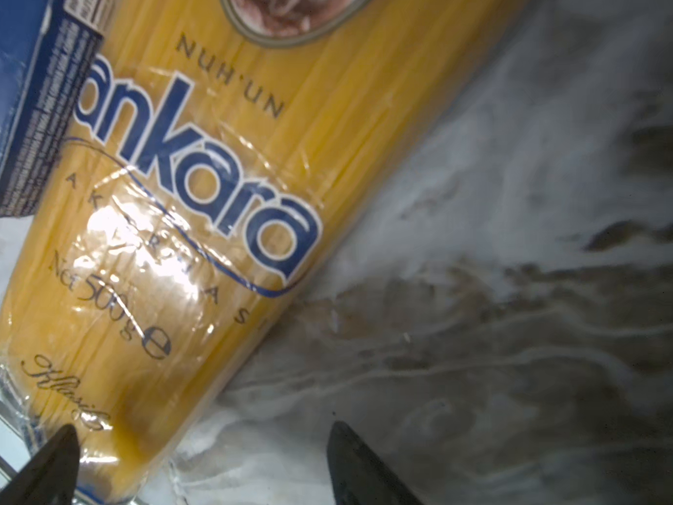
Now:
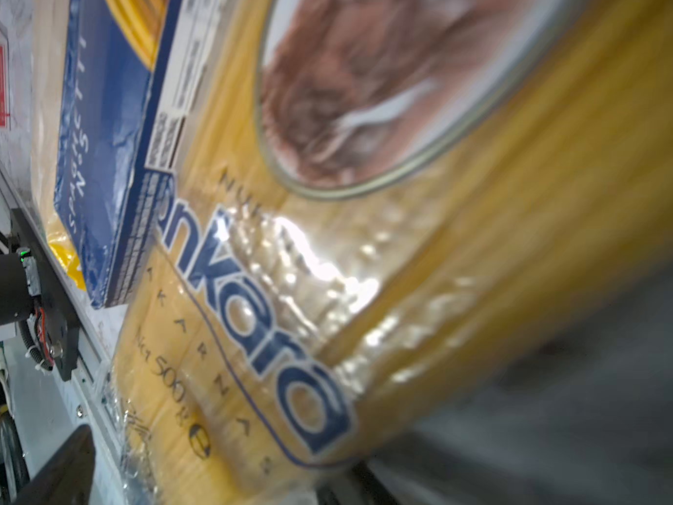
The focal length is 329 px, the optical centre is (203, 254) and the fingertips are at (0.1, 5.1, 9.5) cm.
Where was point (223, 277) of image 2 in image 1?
[180, 151]
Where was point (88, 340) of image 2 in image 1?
out of view
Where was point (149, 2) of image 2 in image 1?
out of view
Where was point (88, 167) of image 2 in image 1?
out of view
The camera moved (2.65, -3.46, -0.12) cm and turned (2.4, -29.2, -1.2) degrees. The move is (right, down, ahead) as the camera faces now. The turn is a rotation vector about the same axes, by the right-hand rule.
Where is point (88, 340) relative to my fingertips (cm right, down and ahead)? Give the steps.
In image 1: out of view, so can't triangulate
Depth ≈ 25.7 cm
Right of the camera ≈ -9.0 cm
Down from the camera ≈ 6.3 cm
From the fingertips = (right, down, depth) − fingertips = (-9.0, 6.3, 25.7) − (0.1, 5.1, 9.5) = (-9.1, 1.2, 16.2) cm
Between the fingers? no
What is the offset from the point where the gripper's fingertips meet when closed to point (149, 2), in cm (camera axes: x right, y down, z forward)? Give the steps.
In image 1: out of view, so can't triangulate
Depth ≈ 7.5 cm
Right of the camera ≈ -1.2 cm
Down from the camera ≈ -5.4 cm
From the fingertips = (right, down, depth) − fingertips = (-1.2, -5.4, 7.5) − (0.1, 5.1, 9.5) = (-1.3, -10.5, -2.0) cm
Between the fingers? no
